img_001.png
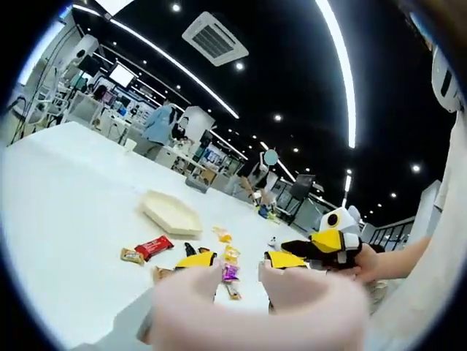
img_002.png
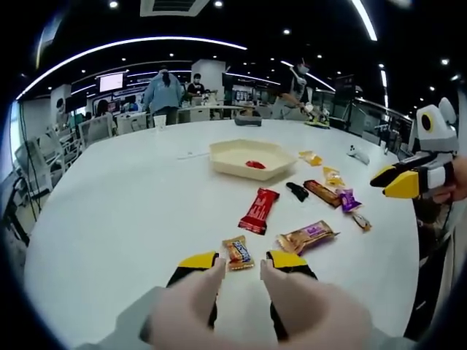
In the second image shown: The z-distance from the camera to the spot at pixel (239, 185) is 1.0 ft.
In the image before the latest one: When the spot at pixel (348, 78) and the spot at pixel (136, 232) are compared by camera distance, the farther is the spot at pixel (348, 78).
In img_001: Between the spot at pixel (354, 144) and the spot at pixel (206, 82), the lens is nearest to the spot at pixel (354, 144).
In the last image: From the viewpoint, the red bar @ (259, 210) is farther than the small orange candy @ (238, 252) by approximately 0.2 ft.
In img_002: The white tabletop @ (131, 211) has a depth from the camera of 0.7 ft.
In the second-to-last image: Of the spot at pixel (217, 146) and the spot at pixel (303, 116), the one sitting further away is the spot at pixel (217, 146).
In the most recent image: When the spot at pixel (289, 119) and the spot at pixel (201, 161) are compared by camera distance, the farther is the spot at pixel (289, 119).
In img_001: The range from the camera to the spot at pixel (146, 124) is 6.4 ft.
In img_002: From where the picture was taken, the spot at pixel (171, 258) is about 0.5 ft away.
